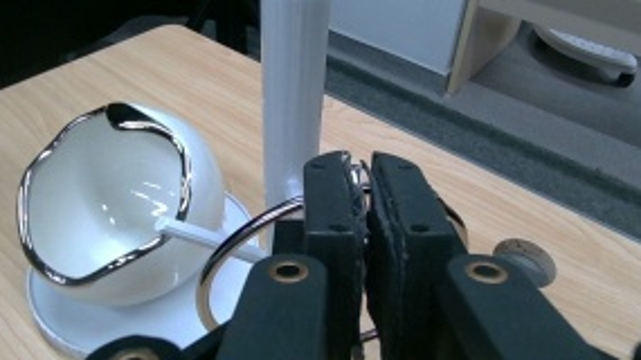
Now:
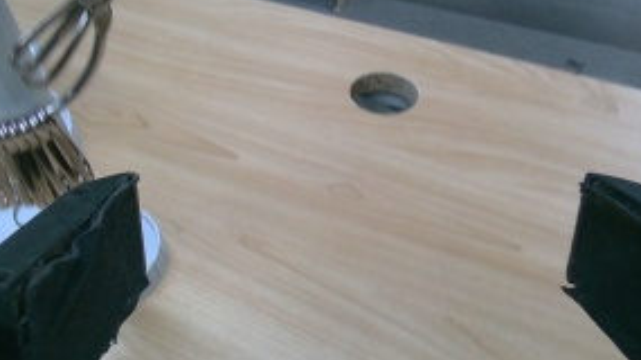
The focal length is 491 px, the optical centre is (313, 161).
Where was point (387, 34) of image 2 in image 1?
[530, 198]
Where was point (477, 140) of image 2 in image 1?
[612, 334]
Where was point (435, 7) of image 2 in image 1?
[545, 111]
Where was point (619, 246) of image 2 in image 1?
on the gripper
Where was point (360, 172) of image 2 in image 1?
hidden
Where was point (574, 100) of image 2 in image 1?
out of view
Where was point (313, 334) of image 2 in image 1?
out of view
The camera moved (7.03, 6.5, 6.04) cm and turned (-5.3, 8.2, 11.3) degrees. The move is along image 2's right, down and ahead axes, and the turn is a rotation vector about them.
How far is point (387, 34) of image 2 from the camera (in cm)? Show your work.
Same point in image 1: (530, 198)
Lens distortion: small
Corrected for the turn = (530, 198) rotated by (5.3, -8.2, -11.3) degrees = (450, 118)
Disparity in y = 118 - 34 = 84 px
Pixels from centre = 118 - 161 = -43 px
Depth = (focal length * move down - pixels from centre * move ahead) / disparity = (491 * 6.5 - (-43) * 6.04) / 84 = (3191.5 - (-259.72)) / 84 = 3451.22 / 84 = 41.1 cm
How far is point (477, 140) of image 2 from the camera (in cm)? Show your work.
Same point in image 1: (612, 334)
Lens distortion: small
Corrected for the turn = (612, 334) rotated by (5.3, -8.2, -11.3) degrees = (539, 225)
Disparity in y = 225 - 140 = 85 px
Pixels from centre = 225 - 161 = 64 px
Depth = (focal length * move down - pixels from centre * move ahead) / disparity = (491 * 6.5 - 64 * 6.04) / 85 = (3191.5 - 386.56) / 85 = 2804.94 / 85 = 33.0 cm
